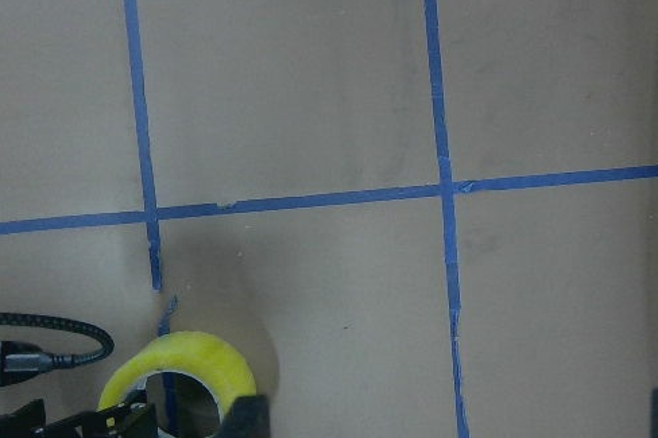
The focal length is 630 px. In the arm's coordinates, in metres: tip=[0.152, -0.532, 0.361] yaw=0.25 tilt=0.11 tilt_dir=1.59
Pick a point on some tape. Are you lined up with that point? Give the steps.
Tape: pixel (198, 355)
Spot straight below the gripper: (417, 253)
Offset right in the image ≈ -0.171 m
Offset up in the image ≈ -0.070 m
Image right, in the arm's axes = (cos(yaw), sin(yaw)) = (cos(0.25), sin(0.25)) = (0.969, 0.247)
Image up, in the arm's axes = (-sin(yaw), cos(yaw)) = (-0.247, 0.969)
Move = offset right × image right + offset up × image up = -0.171 × (0.969, 0.247) + (-0.070) × (-0.247, 0.969) = (-0.148, -0.110) m
Goal = tip + move = (0.152, -0.532) + (-0.148, -0.110) = (0.004, -0.642) m
Length of the move = √((-0.148)² + (-0.110)²) = 0.184 m
Lined up (within 0.02 m)? 0.184 ≥ 0.02, so no
